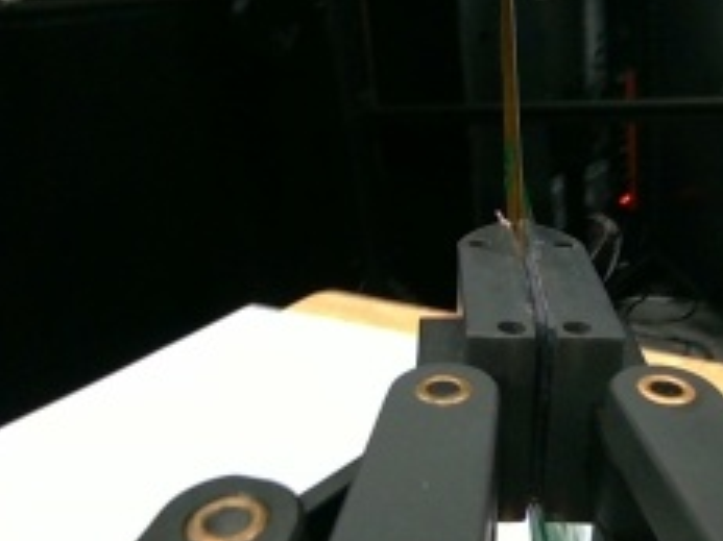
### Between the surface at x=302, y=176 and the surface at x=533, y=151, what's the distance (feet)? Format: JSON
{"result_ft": 1.9}

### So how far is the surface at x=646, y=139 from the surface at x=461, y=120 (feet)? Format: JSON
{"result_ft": 2.6}

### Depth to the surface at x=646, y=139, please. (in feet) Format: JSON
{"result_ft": 6.3}

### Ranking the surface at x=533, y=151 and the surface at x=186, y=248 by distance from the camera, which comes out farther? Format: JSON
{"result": "surface at x=533, y=151"}

